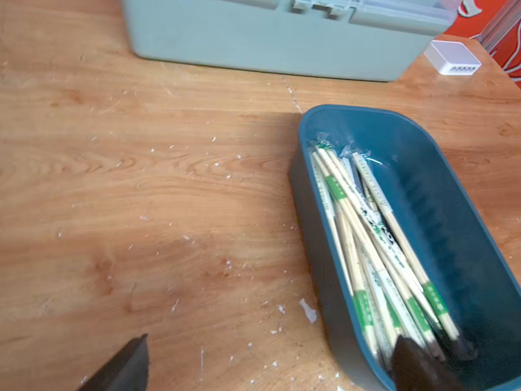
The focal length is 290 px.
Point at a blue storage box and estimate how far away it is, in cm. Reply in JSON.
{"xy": [316, 7], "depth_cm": 31.2}
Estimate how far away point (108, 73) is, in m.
0.32
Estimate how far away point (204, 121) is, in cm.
32.0
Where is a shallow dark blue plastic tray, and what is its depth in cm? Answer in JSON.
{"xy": [436, 212], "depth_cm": 30.5}
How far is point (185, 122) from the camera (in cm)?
31.2
